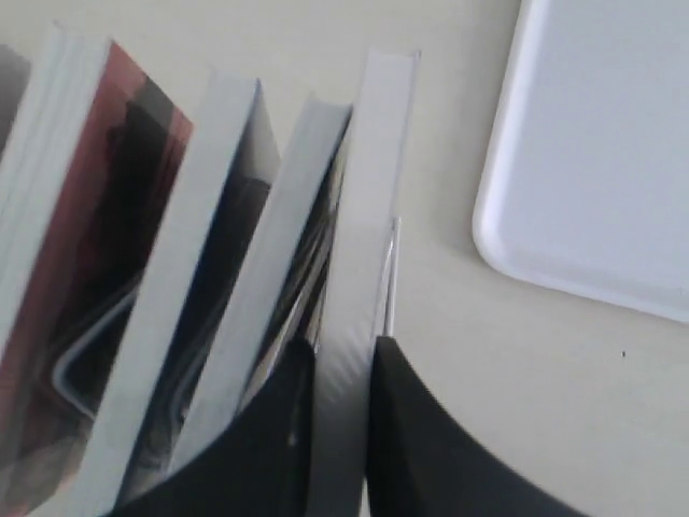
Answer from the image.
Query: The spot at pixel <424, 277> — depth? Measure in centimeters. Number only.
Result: 33.8
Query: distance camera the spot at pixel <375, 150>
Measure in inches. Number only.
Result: 4.3
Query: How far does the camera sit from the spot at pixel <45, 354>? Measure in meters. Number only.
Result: 0.136
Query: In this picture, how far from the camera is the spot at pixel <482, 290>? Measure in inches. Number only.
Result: 13.2
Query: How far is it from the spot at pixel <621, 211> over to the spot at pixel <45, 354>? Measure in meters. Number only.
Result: 0.318
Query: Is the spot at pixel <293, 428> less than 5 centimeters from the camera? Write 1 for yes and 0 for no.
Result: 0
